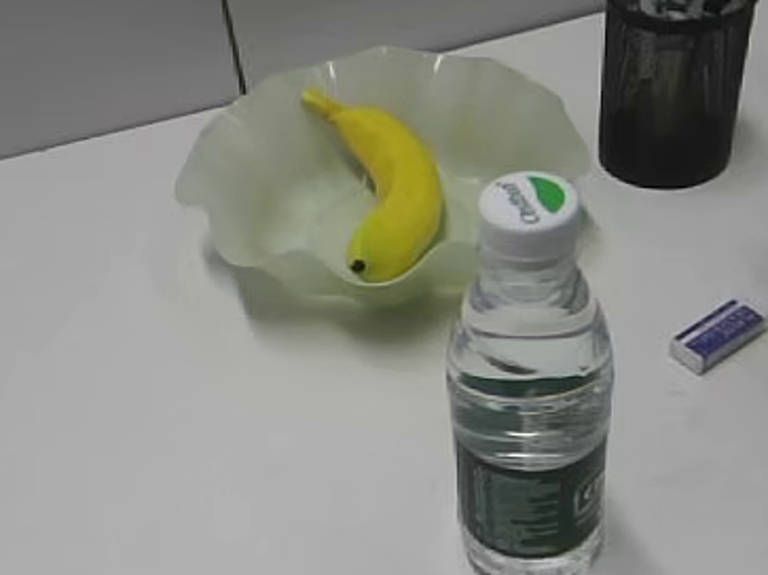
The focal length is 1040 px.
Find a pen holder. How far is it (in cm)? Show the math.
Pixel: (675, 77)
Edge pixels: (601, 69), (741, 77)
Apparent size = √((741 - 601)² + (77 - 69)²) = 140 px
Real size ≈ 7.5 cm
Depth = focal length · real size / apparent size = 1040 · 7.5 / 140 = 55.7 cm
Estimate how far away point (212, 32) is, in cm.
67.4
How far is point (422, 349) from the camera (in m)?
0.523
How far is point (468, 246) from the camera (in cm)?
48.8
